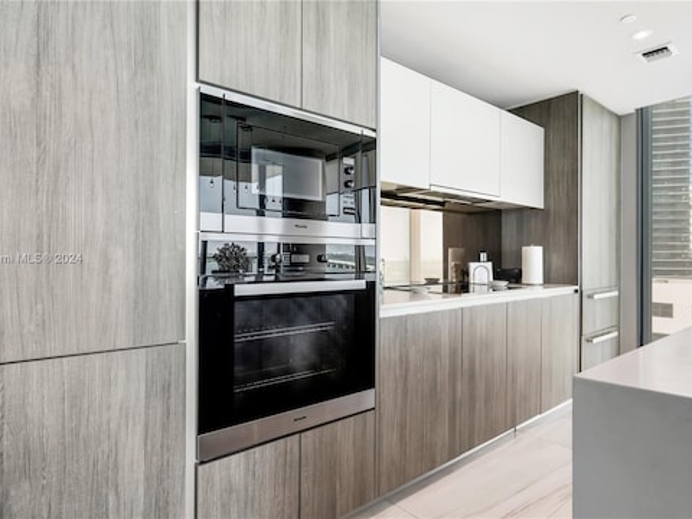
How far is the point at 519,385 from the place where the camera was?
271 centimetres

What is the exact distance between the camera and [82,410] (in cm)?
123

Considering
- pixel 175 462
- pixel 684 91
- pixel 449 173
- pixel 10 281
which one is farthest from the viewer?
pixel 684 91

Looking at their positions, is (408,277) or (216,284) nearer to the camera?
(216,284)

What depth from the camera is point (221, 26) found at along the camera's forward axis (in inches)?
57.8

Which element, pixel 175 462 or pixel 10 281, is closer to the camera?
pixel 10 281

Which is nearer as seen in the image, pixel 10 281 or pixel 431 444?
pixel 10 281

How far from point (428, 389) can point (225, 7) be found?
5.87 ft

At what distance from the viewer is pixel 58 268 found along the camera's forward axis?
1194 millimetres

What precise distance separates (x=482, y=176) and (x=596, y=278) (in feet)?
4.58

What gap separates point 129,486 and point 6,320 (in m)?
0.58

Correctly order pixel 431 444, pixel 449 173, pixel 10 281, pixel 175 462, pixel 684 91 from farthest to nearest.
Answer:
pixel 684 91
pixel 449 173
pixel 431 444
pixel 175 462
pixel 10 281

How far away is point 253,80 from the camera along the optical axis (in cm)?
155

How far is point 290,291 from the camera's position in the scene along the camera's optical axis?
5.39ft

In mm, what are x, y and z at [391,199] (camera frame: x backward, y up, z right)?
(-2766, 375, 288)

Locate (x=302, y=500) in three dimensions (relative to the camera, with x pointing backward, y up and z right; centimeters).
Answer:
(-165, -90, -16)

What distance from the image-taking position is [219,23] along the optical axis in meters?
1.47

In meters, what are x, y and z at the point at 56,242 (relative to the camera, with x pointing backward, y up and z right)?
(-1.19, 0.04, -0.76)

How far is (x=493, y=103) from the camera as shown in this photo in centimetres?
352

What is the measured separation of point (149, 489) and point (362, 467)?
0.85m

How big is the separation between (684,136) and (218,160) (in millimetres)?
3825

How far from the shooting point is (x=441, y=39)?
249cm

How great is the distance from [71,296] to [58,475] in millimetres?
475
